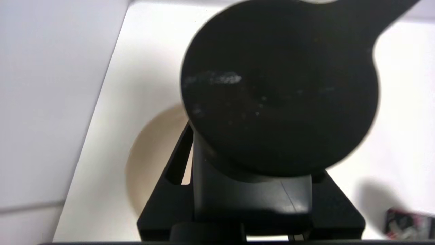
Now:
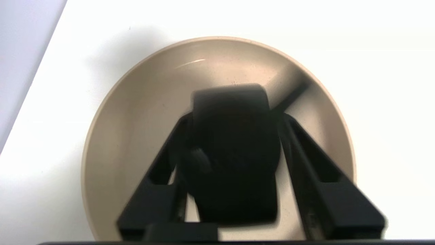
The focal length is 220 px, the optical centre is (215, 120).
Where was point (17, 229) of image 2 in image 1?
[87, 222]
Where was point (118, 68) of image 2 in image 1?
[138, 120]
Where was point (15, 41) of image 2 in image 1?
[80, 111]
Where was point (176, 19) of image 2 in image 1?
[171, 86]
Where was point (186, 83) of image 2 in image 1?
[180, 126]
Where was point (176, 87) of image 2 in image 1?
[174, 129]
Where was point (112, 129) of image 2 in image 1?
[139, 157]
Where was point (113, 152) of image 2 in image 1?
[141, 171]
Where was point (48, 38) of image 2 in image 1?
[94, 104]
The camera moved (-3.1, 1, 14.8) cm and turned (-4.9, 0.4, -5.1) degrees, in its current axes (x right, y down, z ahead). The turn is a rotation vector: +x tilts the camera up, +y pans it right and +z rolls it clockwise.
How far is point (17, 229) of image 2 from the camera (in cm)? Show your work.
Same point in image 1: (87, 222)
Lens distortion: small
With the camera's turn undone = (87, 222) rotated by (4.9, -0.4, 5.1) degrees = (82, 189)
Parallax in x = 82 - 17 = 65 px
Pixels from centre = 82 - 215 = -133 px
Depth = (focal length × move right - pixels from centre × move ahead) / parallax = (220 × (-3.1) - (-133) × 14.8) / 65 = (-682 - (-1968.4)) / 65 = 1286.4 / 65 = 19.8 cm
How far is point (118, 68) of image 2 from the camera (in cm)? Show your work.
Same point in image 1: (138, 120)
Lens distortion: small
With the camera's turn undone = (138, 120) rotated by (4.9, -0.4, 5.1) degrees = (137, 94)
Parallax in y = 94 - 68 = 26 px
Pixels from centre = 94 - 120 = -26 px
Depth = (focal length × move down - pixels from centre × move ahead) / parallax = (220 × 1 - (-26) × 14.8) / 26 = (220 - (-384.8)) / 26 = 604.8 / 26 = 23.3 cm
